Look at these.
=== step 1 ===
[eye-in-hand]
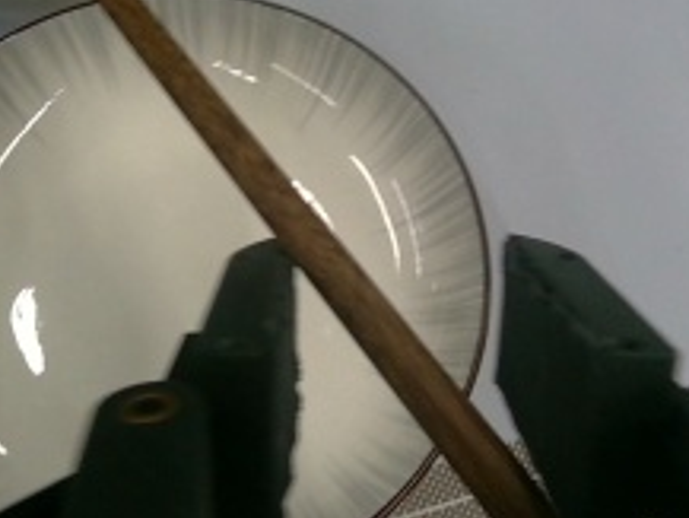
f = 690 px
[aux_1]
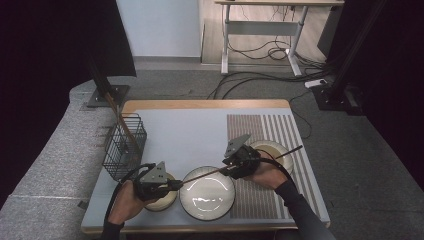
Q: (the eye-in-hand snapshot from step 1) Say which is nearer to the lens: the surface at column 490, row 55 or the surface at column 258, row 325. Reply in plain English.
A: Between the surface at column 258, row 325 and the surface at column 490, row 55, the nearer to the camera turns out to be the surface at column 258, row 325.
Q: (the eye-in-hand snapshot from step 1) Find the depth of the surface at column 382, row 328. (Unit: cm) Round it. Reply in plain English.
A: The camera is separated from the surface at column 382, row 328 by 9 cm.
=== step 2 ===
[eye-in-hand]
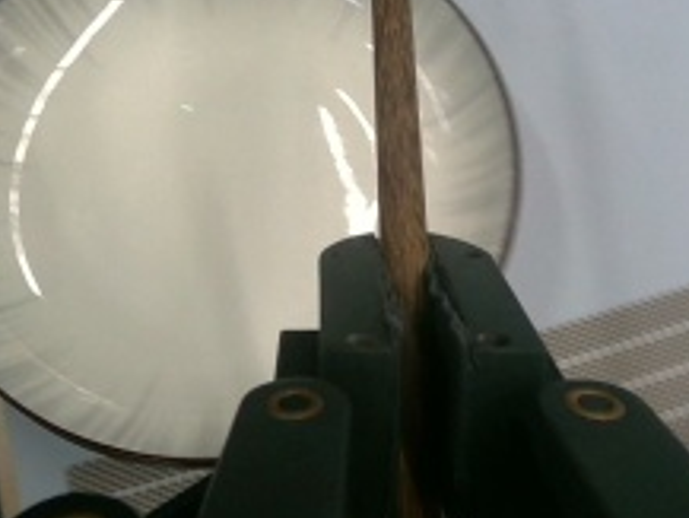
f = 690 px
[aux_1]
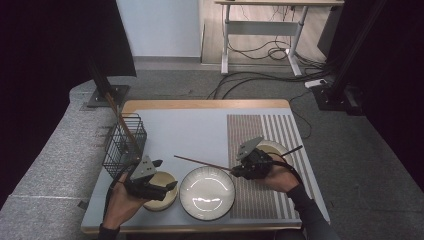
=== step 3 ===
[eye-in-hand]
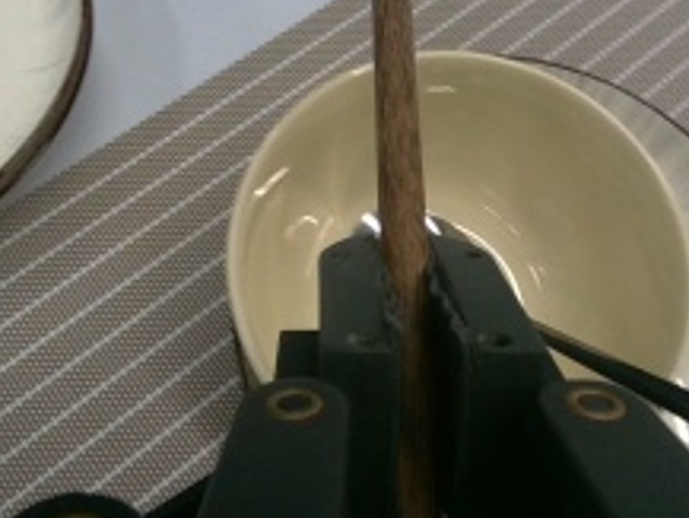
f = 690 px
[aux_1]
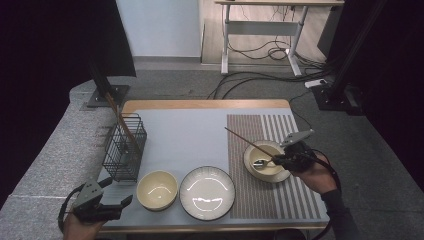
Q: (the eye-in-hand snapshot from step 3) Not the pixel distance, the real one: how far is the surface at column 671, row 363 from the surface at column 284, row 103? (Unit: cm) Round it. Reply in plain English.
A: The segment joining the surface at column 671, row 363 and the surface at column 284, row 103 has a length of 17 cm.
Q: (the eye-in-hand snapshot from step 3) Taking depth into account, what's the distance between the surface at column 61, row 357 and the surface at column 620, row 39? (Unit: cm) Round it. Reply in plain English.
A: The surface at column 620, row 39 lies at a distance from the surface at column 61, row 357 of about 26 cm.
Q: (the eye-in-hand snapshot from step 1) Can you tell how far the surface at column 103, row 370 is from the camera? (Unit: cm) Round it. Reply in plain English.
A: Looking through the camera, the surface at column 103, row 370 is about 21 cm away.
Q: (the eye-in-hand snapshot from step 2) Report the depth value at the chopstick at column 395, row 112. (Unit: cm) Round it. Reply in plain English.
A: The z-distance from the camera to the chopstick at column 395, row 112 is 12 cm.
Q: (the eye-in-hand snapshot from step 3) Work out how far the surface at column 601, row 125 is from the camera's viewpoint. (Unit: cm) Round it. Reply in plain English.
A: The estimated depth of the surface at column 601, row 125 from the camera is 19 cm.
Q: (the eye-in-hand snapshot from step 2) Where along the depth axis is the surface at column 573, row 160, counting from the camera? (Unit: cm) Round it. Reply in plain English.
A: The distance between the lens and the surface at column 573, row 160 is 25 cm.
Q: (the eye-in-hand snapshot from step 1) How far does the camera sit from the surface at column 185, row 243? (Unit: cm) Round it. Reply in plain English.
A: The estimated depth of the surface at column 185, row 243 from the camera is 23 cm.
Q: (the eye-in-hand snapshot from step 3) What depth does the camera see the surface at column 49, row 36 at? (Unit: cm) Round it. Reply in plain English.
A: The surface at column 49, row 36 has a depth from the camera of 25 cm.
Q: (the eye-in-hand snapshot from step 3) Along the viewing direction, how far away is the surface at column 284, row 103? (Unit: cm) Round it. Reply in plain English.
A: The camera sees the surface at column 284, row 103 at a depth of 27 cm.
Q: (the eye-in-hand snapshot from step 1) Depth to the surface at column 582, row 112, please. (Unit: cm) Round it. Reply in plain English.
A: From the lens, the surface at column 582, row 112 is about 27 cm away.
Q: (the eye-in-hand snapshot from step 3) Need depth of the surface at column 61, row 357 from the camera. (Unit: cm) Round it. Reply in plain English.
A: From the look of it, the surface at column 61, row 357 is 23 cm from the camera.
